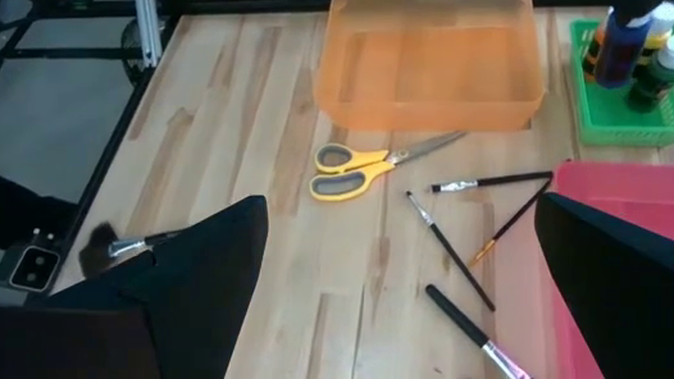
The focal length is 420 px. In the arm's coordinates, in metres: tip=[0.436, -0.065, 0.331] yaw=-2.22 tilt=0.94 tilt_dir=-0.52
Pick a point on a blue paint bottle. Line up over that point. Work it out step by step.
Blue paint bottle: pixel (625, 31)
Going straight down, the gripper lands at: (446, 358)
Error right in the picture: about 0.175 m
Error up in the picture: about 0.229 m
Picture right, in the arm's axes = (cos(yaw), sin(yaw)) = (cos(-2.22), sin(-2.22)) = (-0.605, -0.797)
Picture up, in the arm's axes = (-sin(yaw), cos(yaw)) = (0.797, -0.605)
Move = error right * picture right + error up * picture up = 0.175 * (-0.605, -0.797) + 0.229 * (0.797, -0.605) = (0.077, -0.278) m
Target = tip + move = (0.436, -0.065) + (0.077, -0.278) = (0.513, -0.343) m
Distance to move = sqrt(0.077^2 + (-0.278)^2) = 0.288 m
Lined up already (within 0.02 m)? 0.288 >= 0.02, so no
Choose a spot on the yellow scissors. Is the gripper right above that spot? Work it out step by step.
Yellow scissors: pixel (350, 168)
Going straight down, the gripper lands at: (446, 358)
Error right in the picture: about -0.093 m
Error up in the picture: about 0.200 m
Picture right, in the arm's axes = (cos(yaw), sin(yaw)) = (cos(-2.22), sin(-2.22)) = (-0.605, -0.797)
Picture up, in the arm's axes = (-sin(yaw), cos(yaw)) = (0.797, -0.605)
Move = error right * picture right + error up * picture up = -0.093 * (-0.605, -0.797) + 0.200 * (0.797, -0.605) = (0.216, -0.047) m
Target = tip + move = (0.436, -0.065) + (0.216, -0.047) = (0.652, -0.112) m
Distance to move = sqrt(0.216^2 + (-0.047)^2) = 0.221 m
Lined up (within 0.02 m)? 0.221 >= 0.02, so no
